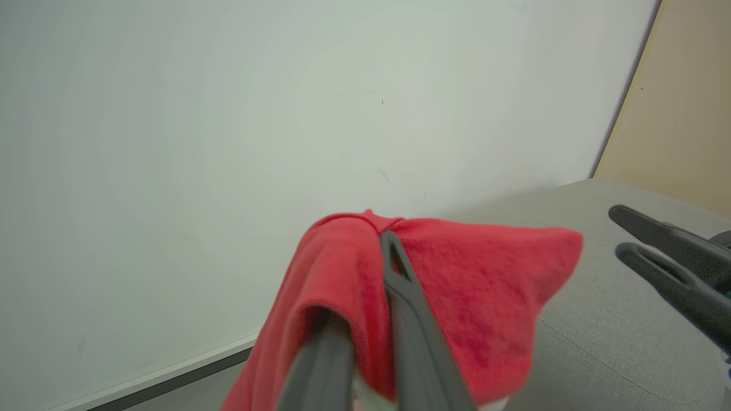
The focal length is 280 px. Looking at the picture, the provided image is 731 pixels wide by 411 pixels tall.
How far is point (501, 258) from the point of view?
0.314 ft

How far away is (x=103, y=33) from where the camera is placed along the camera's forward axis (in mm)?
335

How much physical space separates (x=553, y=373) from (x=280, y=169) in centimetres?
57.2

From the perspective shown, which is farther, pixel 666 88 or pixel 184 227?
pixel 666 88

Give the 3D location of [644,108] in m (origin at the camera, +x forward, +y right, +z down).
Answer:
(1.271, 1.337, -0.525)

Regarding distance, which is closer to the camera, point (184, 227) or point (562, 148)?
point (184, 227)

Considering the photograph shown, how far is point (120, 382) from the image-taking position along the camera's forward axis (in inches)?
20.89

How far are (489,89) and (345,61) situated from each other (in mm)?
460

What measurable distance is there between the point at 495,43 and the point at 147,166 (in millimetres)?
828

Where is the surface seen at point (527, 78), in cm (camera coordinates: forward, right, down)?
(84.5, 49.9, -43.2)

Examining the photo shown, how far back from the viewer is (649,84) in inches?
48.68

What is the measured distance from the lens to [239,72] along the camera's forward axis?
438 millimetres

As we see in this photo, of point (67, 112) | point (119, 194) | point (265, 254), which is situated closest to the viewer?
point (67, 112)

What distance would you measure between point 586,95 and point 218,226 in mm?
1429

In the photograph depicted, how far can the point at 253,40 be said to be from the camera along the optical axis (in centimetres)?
43.0

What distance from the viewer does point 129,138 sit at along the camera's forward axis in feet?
1.295

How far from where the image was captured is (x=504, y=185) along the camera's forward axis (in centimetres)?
103.5
